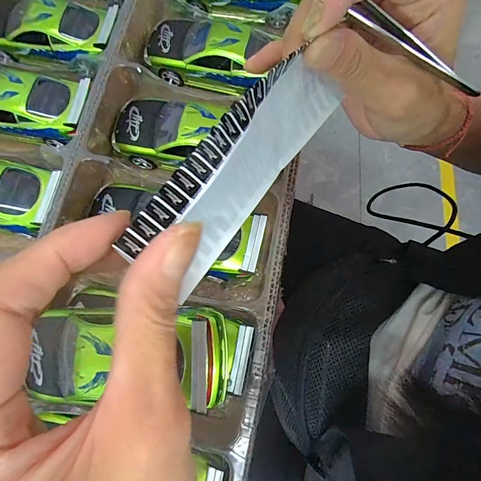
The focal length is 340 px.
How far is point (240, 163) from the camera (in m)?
0.139
